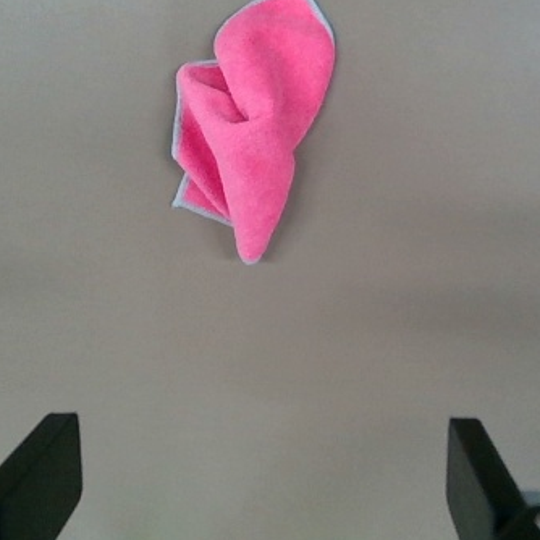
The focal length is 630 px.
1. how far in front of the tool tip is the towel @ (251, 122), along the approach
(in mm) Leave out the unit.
334
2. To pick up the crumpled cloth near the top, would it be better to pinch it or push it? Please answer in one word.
Pinch
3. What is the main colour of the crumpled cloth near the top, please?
Bright pink
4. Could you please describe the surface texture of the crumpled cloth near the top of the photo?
The cloth has a soft, fuzzy-looking surface.
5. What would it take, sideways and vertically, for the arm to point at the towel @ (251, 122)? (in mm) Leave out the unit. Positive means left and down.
(32, -84)
